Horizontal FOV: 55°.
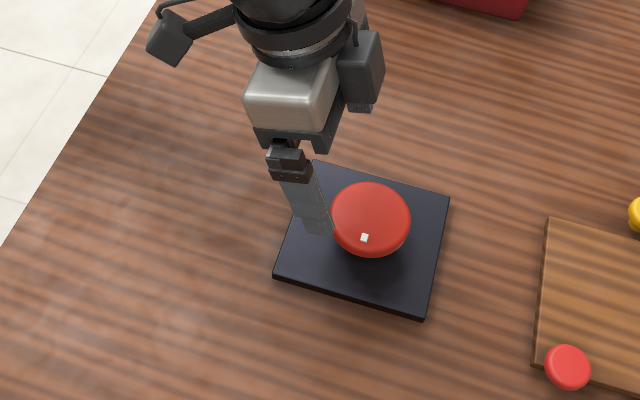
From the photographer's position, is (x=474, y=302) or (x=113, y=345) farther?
(x=474, y=302)

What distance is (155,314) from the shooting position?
0.522m

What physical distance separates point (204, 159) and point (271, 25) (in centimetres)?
28.7

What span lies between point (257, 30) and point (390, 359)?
0.305m

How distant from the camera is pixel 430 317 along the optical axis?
538mm

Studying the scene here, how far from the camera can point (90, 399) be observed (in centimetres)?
48.3

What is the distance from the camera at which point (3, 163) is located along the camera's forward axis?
5.253ft

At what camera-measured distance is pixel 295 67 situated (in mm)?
357

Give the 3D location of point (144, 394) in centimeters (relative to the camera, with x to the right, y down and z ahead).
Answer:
(-14.1, 15.6, 48.8)

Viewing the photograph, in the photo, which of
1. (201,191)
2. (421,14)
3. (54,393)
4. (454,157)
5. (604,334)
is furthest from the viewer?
(421,14)

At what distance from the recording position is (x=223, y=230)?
0.567 m

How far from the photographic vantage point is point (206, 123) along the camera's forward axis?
629 millimetres

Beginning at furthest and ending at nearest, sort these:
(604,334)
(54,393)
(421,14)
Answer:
(421,14) > (604,334) > (54,393)

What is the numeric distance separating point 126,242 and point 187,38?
0.805 feet

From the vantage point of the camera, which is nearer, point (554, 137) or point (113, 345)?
point (113, 345)

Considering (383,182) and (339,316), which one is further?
(383,182)

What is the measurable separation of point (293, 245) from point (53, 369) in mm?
222

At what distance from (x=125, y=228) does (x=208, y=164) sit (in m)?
0.101

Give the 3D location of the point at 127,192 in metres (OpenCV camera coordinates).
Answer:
(-0.184, -0.007, 0.581)

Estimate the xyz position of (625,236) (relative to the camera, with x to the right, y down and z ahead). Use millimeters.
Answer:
(298, 36, 594)

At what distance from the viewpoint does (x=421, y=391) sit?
19.85 inches

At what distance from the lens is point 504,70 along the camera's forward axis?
69.6cm

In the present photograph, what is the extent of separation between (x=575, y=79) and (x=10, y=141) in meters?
1.466
